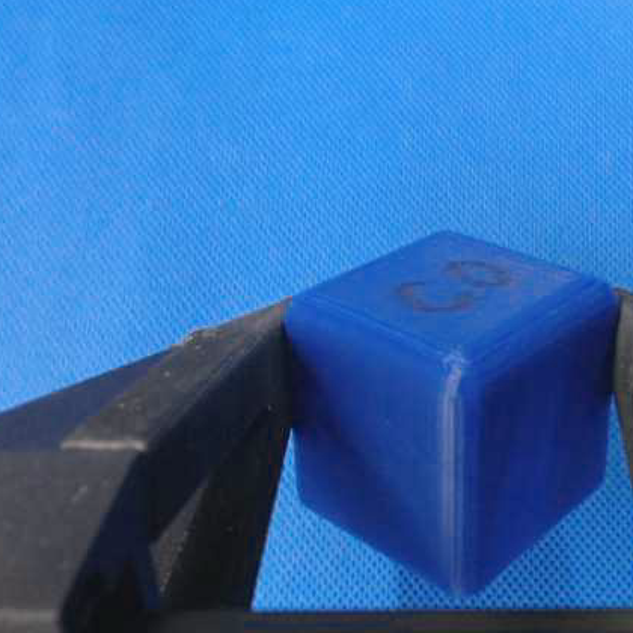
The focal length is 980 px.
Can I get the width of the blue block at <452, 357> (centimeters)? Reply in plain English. Side to side, the width of the blue block at <452, 357> is about 4.7 cm.
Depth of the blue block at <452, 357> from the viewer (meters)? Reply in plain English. The range from the camera to the blue block at <452, 357> is 0.120 m.
